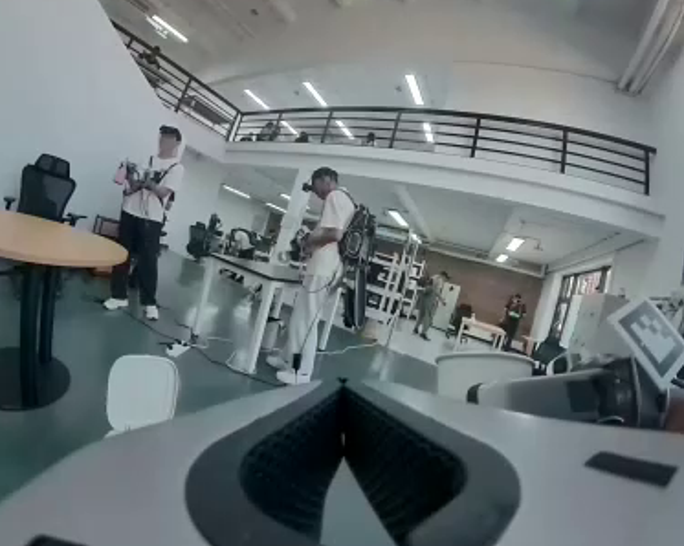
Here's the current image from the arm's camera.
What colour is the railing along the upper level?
Black
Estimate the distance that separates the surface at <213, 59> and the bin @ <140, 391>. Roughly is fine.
28 feet
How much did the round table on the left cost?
Can't tell from the photo
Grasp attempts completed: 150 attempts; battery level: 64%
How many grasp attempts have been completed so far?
150 grasp attempts have been completed.
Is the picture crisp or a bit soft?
A bit soft and hazy
